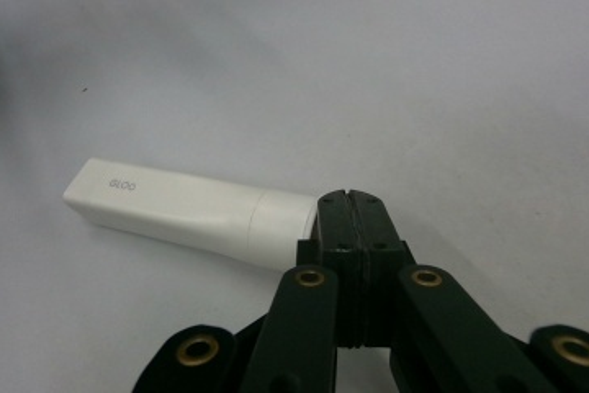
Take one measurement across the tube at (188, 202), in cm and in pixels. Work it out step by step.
True size ≈ 2.3 cm
Opposite edges: (181, 244), (194, 175)
Size in pixels = √((194 - 181)² + (244 - 175)²) = 70 px
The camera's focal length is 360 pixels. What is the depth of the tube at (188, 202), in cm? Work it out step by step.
Depth = focal length × true size / size in pixels = 360 × 2.3 / 70 = 11.8 cm
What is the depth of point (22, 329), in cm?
11.6
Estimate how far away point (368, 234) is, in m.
0.078
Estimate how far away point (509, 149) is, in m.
0.132
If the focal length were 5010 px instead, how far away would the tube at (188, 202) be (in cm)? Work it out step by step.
Depth = focal length × true size / size in pixels = 5010 × 2.3 / 70 = 164.6 cm
